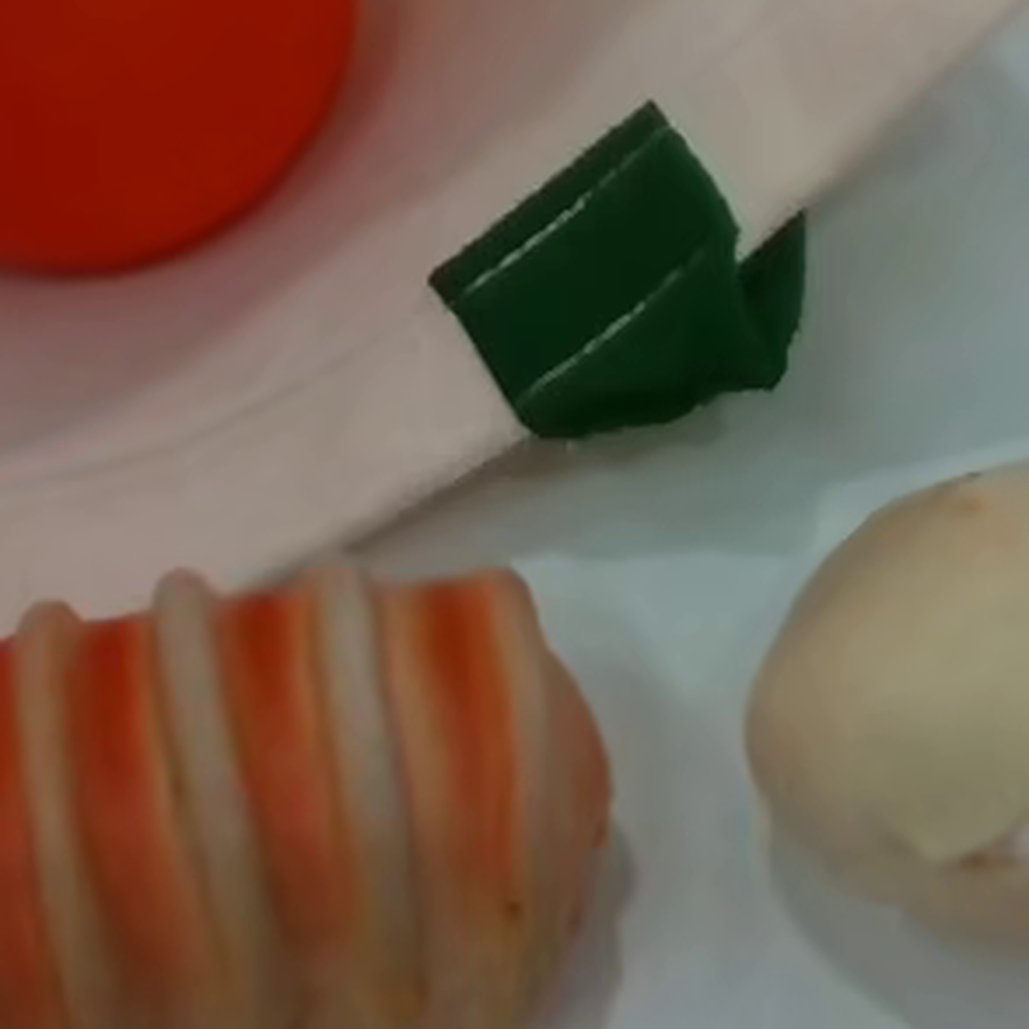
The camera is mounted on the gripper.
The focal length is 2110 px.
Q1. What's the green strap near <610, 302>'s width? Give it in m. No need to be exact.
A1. 0.04 meters.

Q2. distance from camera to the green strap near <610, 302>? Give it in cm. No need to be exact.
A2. 26 centimeters.

